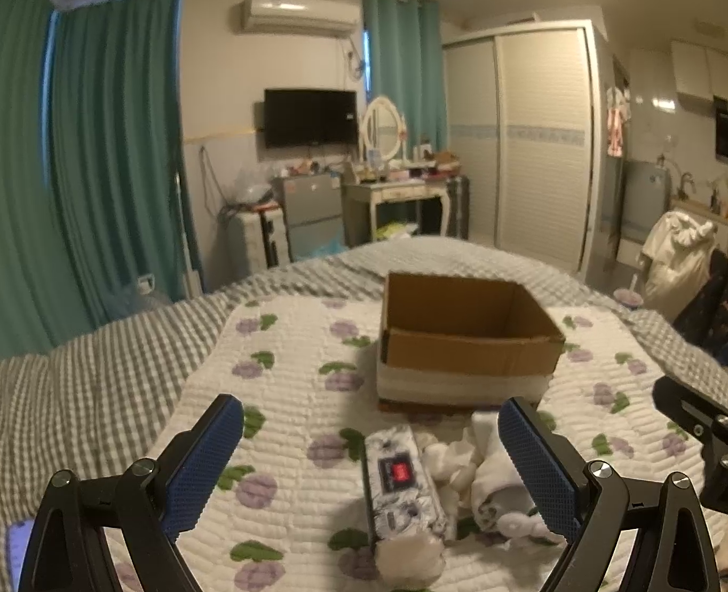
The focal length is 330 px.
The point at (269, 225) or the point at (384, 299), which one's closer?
The point at (384, 299).
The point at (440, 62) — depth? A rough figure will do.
8 ft.
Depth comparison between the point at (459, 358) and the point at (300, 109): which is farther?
The point at (300, 109).
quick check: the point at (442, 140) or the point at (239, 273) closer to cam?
The point at (239, 273).
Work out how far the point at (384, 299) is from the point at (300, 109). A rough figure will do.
7 ft.
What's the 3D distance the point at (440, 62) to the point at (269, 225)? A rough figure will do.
7 ft.
